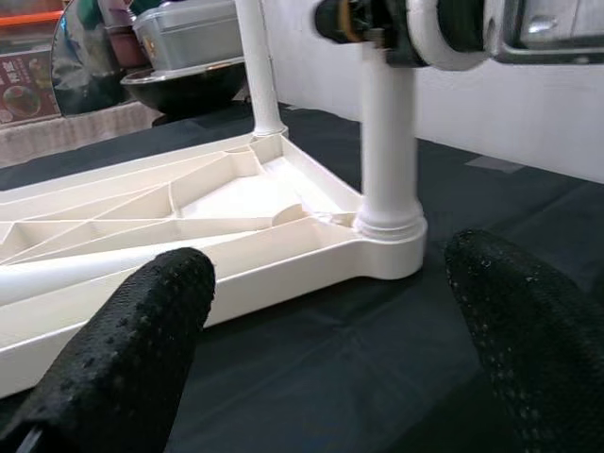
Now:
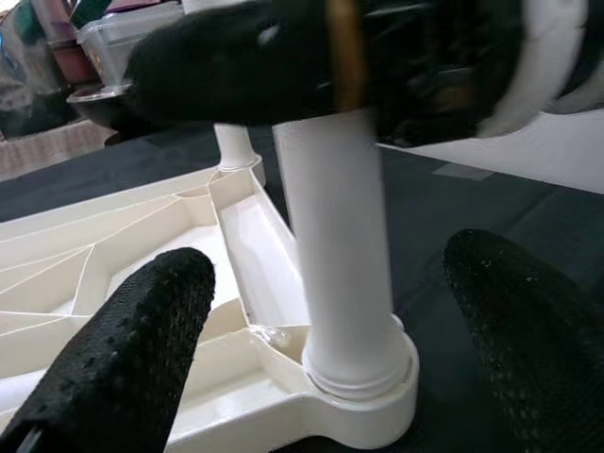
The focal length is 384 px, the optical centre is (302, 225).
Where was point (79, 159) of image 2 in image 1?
[131, 136]
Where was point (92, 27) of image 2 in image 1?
[149, 15]
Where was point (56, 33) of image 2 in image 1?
[113, 19]
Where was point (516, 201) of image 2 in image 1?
[543, 192]
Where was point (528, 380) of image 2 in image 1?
on the gripper
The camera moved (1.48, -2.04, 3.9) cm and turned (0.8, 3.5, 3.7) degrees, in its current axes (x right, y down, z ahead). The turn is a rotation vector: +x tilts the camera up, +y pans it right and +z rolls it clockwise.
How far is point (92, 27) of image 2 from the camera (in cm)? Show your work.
Same point in image 1: (149, 15)
Lens distortion: small
With the camera's turn undone = (149, 15) rotated by (-0.8, -3.5, -3.7) degrees = (109, 27)
Disparity in x = 109 - 92 = 17 px
Pixels from centre = 109 - 302 = -193 px
Depth = (focal length · move right - pixels from centre · move ahead) / disparity = (384 · 1.48 - (-193) · 3.9) / 17 = (568.32 - (-752.7)) / 17 = 1321.02 / 17 = 77.7 cm
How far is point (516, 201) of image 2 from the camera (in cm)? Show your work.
Same point in image 1: (543, 192)
Lens distortion: small
With the camera's turn undone = (543, 192) rotated by (-0.8, -3.5, -3.7) degrees = (509, 184)
Disparity in y = 184 - 201 = -17 px
Pixels from centre = 184 - 225 = -41 px
Depth = (focal length · move down - pixels from centre · move ahead) / disparity = (384 · (-2.04) - (-41) · 3.9) / (-17) = (-783.36 - (-159.9)) / (-17) = -623.46 / (-17) = 36.7 cm
